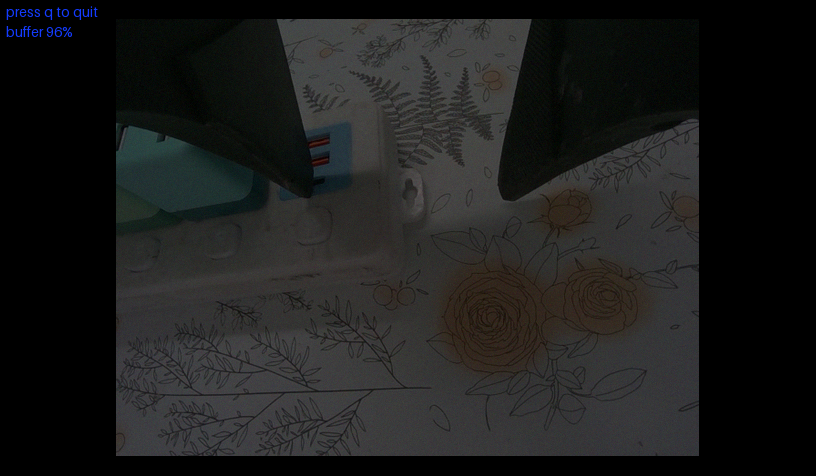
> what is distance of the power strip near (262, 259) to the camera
Looks like 0.14 meters.
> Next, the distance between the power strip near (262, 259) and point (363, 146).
Straight line: 0.06 meters.
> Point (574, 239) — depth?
Its depth is about 0.15 meters.
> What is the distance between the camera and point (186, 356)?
It's roughly 0.17 meters from the lens.
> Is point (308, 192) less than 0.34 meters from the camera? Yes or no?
yes
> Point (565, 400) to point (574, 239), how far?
Straight line: 0.06 meters.
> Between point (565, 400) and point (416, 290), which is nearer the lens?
I'd say point (565, 400).
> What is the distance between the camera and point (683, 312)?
0.13 meters.
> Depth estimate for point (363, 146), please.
It's about 0.15 meters away.
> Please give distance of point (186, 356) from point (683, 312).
Just about 0.21 meters.
